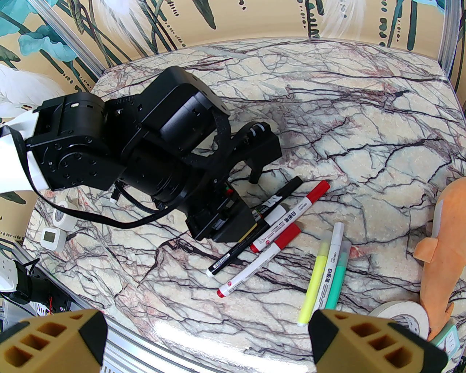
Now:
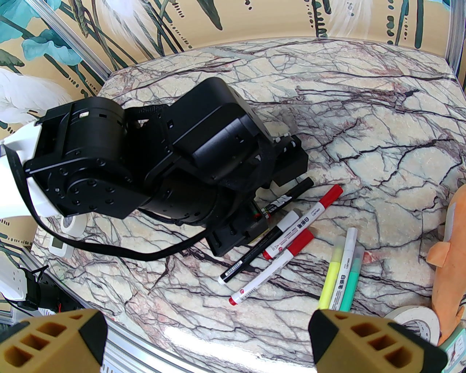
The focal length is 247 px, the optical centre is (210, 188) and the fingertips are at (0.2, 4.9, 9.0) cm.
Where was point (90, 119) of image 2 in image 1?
[80, 108]
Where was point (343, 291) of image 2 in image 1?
[330, 285]
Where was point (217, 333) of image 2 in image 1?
[206, 325]
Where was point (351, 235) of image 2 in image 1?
[338, 230]
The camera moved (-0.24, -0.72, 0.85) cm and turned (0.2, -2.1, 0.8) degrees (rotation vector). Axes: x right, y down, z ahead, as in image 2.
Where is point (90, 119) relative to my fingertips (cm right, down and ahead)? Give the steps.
Match in image 1: (80, 108)
Lens distortion: small
Without the rotation = (80, 108) rotated by (-0.2, 2.1, -0.8) degrees = (90, 112)
Disparity in y = 112 - 119 = -7 px, too small to triangulate
Depth ~ 15.0 cm
Right of the camera ~ -8.3 cm
Down from the camera ~ -4.8 cm
From the fingertips = (right, down, depth) - fingertips = (-8.3, -4.8, 15.0) - (0.2, 4.9, 9.0) = (-8.5, -9.7, 6.0) cm
Between the fingers? no
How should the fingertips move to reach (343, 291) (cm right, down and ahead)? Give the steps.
Match in image 1: (330, 285)
Lens distortion: small
Without the rotation = (330, 285) rotated by (-0.2, 2.1, -0.8) degrees = (343, 286)
Disparity in y = 286 - 291 = -5 px, too small to triangulate
Depth ~ 25.2 cm
Right of the camera ~ 16.8 cm
Down from the camera ~ 12.9 cm
From the fingertips = (right, down, depth) - fingertips = (16.8, 12.9, 25.2) - (0.2, 4.9, 9.0) = (16.6, 8.0, 16.2) cm
Between the fingers? no
